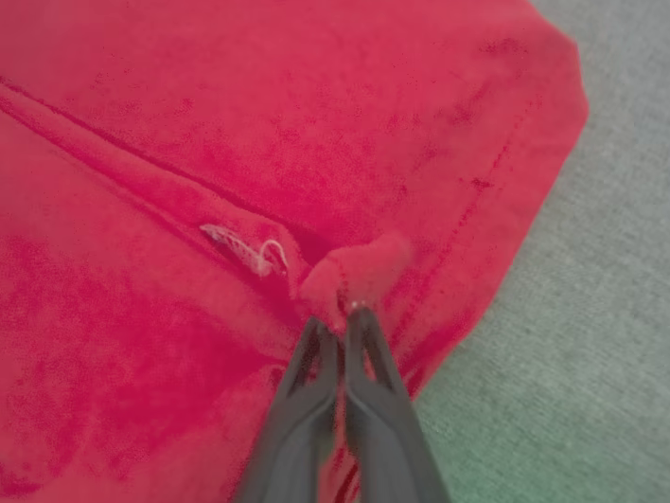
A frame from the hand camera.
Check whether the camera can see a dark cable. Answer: No.
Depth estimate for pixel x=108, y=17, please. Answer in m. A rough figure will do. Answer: Close to 0.16 metres.
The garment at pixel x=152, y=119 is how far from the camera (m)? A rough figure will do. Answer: Its depth is about 0.15 metres.
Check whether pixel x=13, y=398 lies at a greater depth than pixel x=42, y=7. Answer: No.
